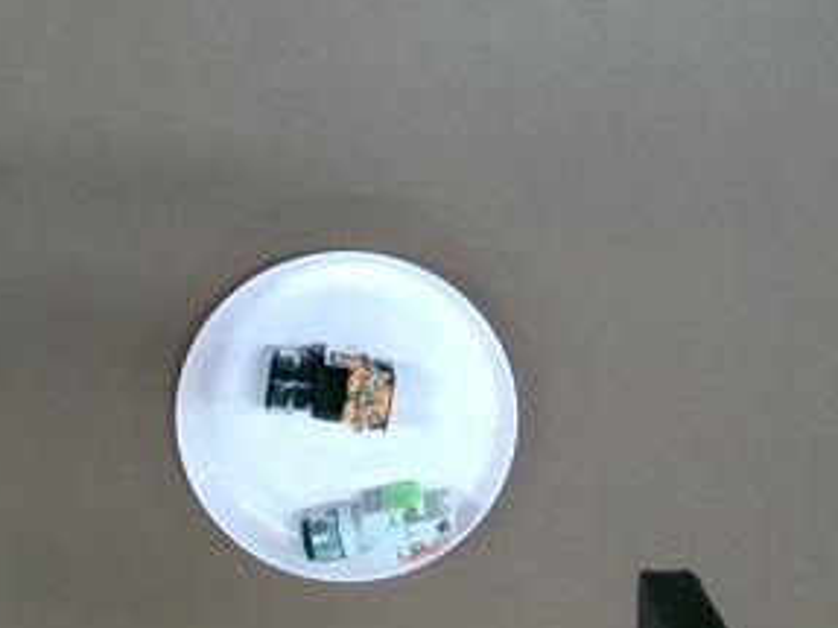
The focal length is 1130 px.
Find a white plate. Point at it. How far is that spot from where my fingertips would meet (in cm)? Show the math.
Where the fingertips would meet: at (305, 597), depth ≈ 16.4 cm
White plate: at (261, 465), depth ≈ 62.6 cm
Ahead = object depth − fingertip depth = 62.6 − 16.4 = 46.2 cm
Right of the fingertips ≈ -5.5 cm
Down from the fingertips ≈ 9.5 cm
Distance = √(ahead² + right² + down²) = √(46.2² + (-5.5)² + 9.5²) = 47.5 cm
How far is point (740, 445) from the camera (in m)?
0.631
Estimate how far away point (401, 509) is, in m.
0.601
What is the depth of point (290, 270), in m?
0.606
